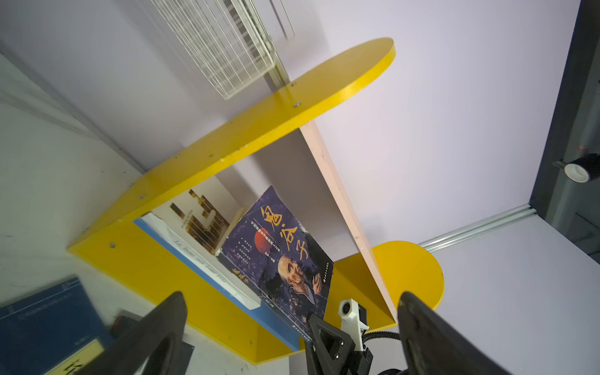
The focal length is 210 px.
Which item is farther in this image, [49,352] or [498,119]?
[498,119]

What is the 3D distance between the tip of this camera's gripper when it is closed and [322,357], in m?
0.290

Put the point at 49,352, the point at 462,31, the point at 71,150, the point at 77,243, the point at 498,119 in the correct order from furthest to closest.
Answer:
the point at 498,119, the point at 462,31, the point at 71,150, the point at 77,243, the point at 49,352

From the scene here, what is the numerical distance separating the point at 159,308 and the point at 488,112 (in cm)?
72.1

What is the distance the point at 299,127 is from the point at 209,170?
0.398 feet

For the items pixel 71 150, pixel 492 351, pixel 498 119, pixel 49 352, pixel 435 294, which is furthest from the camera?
pixel 492 351

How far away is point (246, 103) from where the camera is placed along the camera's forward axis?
18.24 inches

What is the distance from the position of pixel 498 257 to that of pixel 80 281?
106.6 centimetres

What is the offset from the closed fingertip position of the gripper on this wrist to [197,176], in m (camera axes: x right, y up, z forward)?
(-0.121, 0.060, 0.171)

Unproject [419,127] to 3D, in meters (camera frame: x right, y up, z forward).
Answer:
(0.314, 0.135, 0.530)

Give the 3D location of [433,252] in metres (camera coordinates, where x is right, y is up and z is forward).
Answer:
(0.522, -0.237, 0.788)

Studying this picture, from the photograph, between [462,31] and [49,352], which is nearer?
[49,352]

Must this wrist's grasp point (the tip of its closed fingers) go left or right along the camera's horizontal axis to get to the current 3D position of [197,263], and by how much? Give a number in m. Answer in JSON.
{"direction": "left", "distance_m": 0.161}

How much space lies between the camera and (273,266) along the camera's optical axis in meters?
0.332

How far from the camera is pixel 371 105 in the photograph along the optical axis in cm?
48.8

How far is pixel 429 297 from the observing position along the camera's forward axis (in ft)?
1.577

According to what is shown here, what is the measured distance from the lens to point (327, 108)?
0.223 m

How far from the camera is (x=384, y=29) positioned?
40.4cm

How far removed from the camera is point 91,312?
12.17 inches

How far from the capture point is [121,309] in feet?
1.172

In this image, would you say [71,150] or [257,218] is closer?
[257,218]

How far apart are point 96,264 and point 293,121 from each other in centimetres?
38.9

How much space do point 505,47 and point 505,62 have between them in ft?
0.102

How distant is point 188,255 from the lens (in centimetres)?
34.0

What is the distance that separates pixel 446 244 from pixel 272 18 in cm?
87.0

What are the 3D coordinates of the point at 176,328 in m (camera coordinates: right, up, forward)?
(-0.047, -0.053, 0.084)

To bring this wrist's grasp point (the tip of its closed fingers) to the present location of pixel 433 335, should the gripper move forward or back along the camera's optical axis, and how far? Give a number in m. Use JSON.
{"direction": "back", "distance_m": 0.020}
